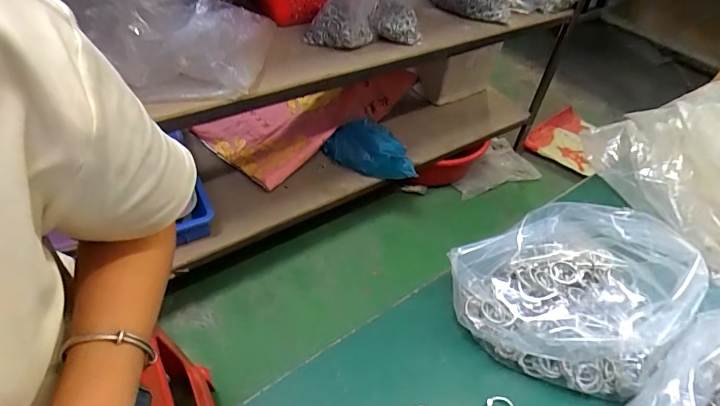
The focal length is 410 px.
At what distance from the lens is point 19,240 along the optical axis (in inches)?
7.36

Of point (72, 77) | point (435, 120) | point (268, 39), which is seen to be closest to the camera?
point (72, 77)

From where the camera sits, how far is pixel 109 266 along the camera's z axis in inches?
12.45

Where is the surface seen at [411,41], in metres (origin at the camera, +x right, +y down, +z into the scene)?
(0.117, -0.367, 0.939)

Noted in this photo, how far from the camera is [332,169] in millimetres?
1221

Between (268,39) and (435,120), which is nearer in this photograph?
(268,39)

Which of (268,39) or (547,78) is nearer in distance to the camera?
(268,39)

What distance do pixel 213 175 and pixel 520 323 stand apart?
101.8 cm

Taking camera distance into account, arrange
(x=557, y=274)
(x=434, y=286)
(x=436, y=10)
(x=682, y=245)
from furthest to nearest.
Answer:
1. (x=436, y=10)
2. (x=434, y=286)
3. (x=557, y=274)
4. (x=682, y=245)

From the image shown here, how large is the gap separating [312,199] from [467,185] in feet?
1.98

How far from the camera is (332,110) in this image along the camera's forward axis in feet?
4.27

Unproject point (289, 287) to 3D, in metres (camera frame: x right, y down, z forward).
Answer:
(-0.194, 0.232, 1.134)

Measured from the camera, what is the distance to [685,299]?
0.27m

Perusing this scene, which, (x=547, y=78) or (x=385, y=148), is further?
(x=547, y=78)

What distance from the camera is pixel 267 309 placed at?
42.87 inches

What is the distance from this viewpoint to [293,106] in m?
1.32

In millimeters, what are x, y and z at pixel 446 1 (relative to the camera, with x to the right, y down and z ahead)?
(207, -481, 986)

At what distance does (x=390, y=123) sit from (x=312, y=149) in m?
0.30

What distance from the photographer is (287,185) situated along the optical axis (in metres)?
1.18

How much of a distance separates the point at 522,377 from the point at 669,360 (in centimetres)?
9.8

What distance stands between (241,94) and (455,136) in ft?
2.64

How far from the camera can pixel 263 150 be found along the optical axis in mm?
1201

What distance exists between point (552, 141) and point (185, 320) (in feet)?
4.70
